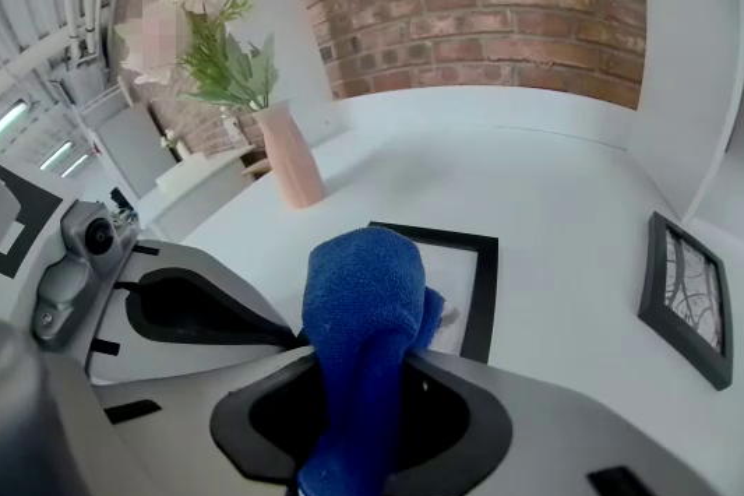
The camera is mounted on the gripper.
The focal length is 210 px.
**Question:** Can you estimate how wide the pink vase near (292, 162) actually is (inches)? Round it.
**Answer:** The pink vase near (292, 162): about 2 inches.

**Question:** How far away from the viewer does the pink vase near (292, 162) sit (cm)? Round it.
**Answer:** Estimated at 23 centimeters.

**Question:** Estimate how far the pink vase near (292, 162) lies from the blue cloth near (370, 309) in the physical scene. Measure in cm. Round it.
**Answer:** Estimated: 21 centimeters.

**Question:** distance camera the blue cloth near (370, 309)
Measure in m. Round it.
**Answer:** I'd estimate 0.09 meters.

